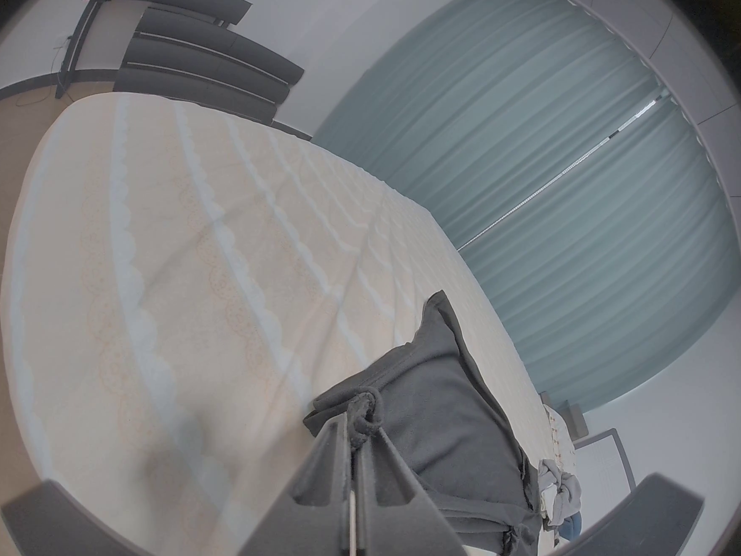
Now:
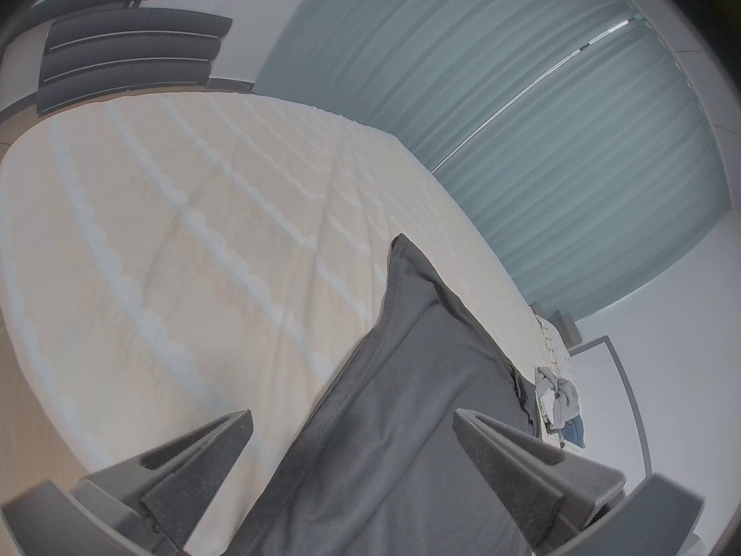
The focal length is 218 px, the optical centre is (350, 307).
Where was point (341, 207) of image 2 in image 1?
[371, 265]
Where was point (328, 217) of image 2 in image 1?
[358, 272]
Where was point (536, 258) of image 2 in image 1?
[550, 346]
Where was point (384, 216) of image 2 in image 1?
[411, 283]
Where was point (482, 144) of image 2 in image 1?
[509, 229]
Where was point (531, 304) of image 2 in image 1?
[541, 392]
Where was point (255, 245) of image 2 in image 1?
[279, 280]
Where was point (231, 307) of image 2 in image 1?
[235, 337]
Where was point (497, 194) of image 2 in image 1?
[518, 279]
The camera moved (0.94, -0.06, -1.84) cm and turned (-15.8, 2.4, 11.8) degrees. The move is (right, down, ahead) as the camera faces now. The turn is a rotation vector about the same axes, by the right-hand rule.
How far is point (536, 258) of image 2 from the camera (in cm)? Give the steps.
Match in image 1: (550, 346)
Lens distortion: too large to triangulate
Depth by eye: about 126.3 cm
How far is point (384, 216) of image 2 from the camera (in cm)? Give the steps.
Match in image 1: (411, 283)
Lens distortion: small
Without the rotation = (411, 283) rotated by (15.8, -2.4, -11.8) degrees = (393, 207)
Disparity in x = 393 - 384 = 9 px, too small to triangulate
Depth by eye: about 35.4 cm
